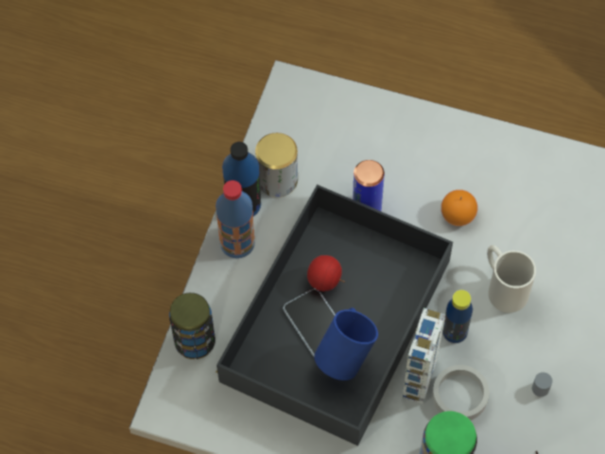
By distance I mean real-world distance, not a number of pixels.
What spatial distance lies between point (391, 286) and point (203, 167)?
0.966m

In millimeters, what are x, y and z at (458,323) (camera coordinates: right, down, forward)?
(259, 161, 2523)

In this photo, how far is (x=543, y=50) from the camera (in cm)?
364.3

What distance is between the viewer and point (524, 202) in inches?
107.16

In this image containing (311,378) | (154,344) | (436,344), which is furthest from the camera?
(154,344)

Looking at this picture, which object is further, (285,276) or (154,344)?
(154,344)

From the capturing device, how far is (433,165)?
275.9 cm

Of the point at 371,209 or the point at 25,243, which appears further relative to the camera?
the point at 25,243

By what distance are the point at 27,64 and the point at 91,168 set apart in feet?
1.098

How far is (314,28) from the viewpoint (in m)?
3.677

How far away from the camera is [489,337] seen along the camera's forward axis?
102.37 inches

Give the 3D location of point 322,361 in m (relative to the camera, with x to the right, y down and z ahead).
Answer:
(0.034, 0.223, 2.510)

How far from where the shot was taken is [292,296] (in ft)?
8.646

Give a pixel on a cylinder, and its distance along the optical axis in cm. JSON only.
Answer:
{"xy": [542, 384], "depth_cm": 252.0}

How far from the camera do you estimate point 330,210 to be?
2.707 metres

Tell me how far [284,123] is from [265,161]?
0.185 metres

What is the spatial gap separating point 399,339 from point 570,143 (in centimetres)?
50.8

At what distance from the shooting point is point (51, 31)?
3678 millimetres
